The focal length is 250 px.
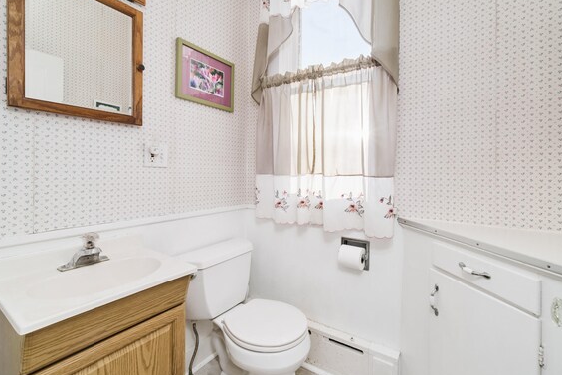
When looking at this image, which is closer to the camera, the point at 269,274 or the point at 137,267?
the point at 137,267

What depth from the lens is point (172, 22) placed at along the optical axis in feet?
4.60

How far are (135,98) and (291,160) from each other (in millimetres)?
885

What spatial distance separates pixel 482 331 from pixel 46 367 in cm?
132

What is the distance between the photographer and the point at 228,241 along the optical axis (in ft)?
5.47

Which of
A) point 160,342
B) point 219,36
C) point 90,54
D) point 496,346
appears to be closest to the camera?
point 496,346

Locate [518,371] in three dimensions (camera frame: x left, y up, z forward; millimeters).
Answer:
(-706, -545, 699)

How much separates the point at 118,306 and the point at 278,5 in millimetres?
1818

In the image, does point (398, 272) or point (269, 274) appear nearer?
point (398, 272)

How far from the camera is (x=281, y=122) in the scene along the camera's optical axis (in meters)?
1.60

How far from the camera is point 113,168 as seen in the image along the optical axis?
3.98 feet

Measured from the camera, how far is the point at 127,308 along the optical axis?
86 cm

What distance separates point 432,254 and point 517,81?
0.83 m

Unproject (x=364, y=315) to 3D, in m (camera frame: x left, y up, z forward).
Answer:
(-0.49, -0.74, 1.41)

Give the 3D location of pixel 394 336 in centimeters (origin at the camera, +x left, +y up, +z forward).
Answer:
(-62, -81, 132)

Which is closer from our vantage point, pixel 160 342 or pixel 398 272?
pixel 160 342

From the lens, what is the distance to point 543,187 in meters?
0.97

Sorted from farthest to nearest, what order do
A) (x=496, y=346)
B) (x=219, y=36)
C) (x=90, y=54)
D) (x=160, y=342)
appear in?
(x=219, y=36) → (x=90, y=54) → (x=160, y=342) → (x=496, y=346)

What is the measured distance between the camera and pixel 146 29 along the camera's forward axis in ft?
4.26

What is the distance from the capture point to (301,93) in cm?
153

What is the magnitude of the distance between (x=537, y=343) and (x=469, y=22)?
1310mm

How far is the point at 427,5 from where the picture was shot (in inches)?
48.2

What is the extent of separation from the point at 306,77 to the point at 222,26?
2.29 feet
